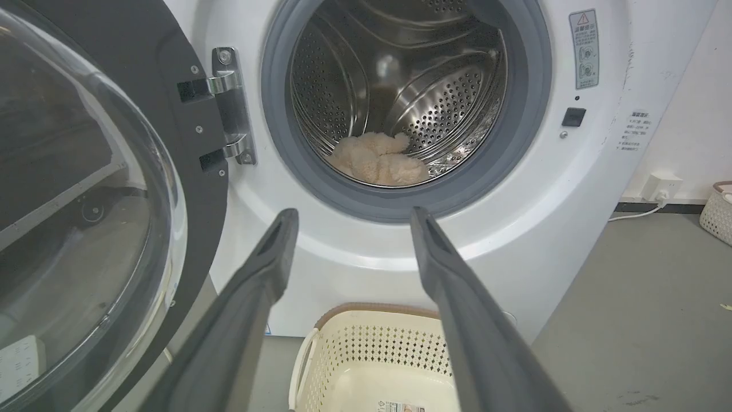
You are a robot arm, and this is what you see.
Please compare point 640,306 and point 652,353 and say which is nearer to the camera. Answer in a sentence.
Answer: Point 652,353 is closer.
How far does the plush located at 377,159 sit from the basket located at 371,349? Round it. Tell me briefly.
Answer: Somewhere around 14 inches.
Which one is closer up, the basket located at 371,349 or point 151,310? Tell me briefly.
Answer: Point 151,310.
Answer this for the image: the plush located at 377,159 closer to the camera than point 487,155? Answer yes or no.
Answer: no
